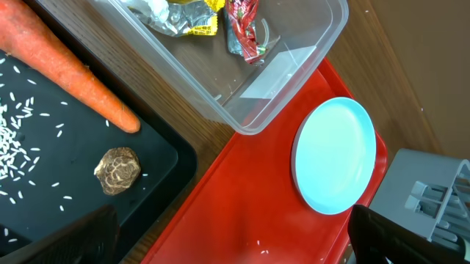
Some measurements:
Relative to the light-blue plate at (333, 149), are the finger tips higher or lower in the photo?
lower

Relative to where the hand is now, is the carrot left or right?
left

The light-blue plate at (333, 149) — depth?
393 mm

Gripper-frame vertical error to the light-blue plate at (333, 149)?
126 mm down

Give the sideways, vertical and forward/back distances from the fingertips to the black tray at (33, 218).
183 mm to the left; 93 mm down; 87 mm forward

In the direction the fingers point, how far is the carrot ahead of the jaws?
118 mm

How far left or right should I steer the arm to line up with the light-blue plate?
162 mm to the right

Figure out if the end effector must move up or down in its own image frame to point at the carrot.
up

